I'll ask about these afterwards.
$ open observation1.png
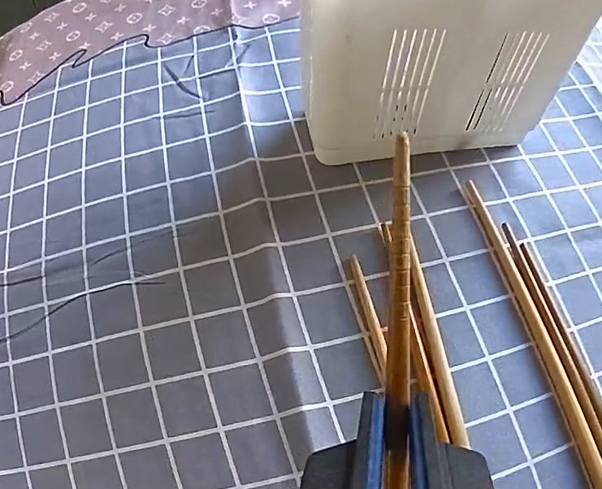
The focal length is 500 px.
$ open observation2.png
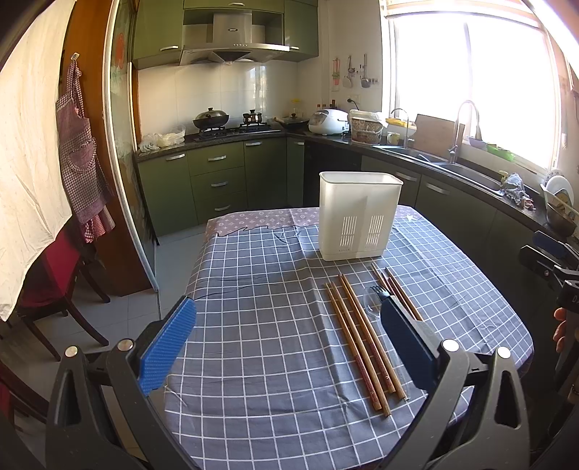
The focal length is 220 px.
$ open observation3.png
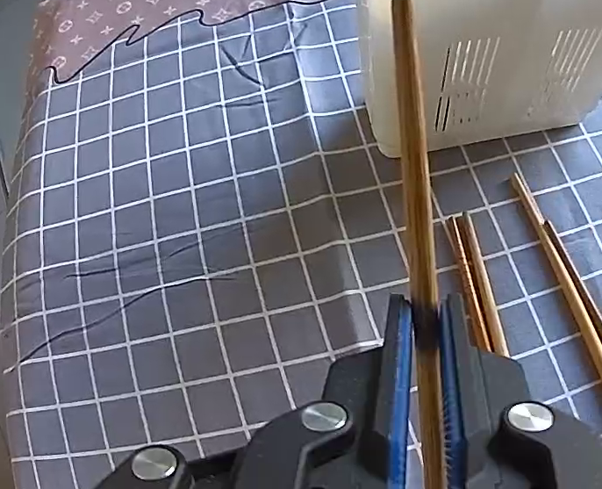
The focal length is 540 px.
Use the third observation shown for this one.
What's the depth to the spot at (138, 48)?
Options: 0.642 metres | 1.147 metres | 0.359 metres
0.359 metres
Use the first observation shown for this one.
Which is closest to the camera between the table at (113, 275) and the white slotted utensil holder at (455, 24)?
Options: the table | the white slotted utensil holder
the white slotted utensil holder
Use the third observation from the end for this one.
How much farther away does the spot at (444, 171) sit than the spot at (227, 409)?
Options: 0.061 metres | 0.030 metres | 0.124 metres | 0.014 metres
0.061 metres
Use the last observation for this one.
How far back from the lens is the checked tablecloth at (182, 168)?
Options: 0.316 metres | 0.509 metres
0.316 metres
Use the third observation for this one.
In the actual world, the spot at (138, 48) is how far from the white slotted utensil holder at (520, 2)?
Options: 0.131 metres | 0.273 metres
0.273 metres
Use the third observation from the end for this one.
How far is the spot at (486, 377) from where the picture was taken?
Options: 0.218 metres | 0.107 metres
0.218 metres
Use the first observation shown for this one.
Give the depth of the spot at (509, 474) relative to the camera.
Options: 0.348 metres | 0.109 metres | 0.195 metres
0.195 metres
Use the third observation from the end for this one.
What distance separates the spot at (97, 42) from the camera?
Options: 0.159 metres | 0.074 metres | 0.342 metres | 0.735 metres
0.342 metres
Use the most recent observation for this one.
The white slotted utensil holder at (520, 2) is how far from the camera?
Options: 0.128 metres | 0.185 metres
0.185 metres
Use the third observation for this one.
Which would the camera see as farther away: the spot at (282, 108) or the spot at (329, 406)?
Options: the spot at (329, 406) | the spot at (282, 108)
the spot at (282, 108)
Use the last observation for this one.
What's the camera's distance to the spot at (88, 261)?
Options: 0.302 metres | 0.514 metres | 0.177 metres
0.302 metres
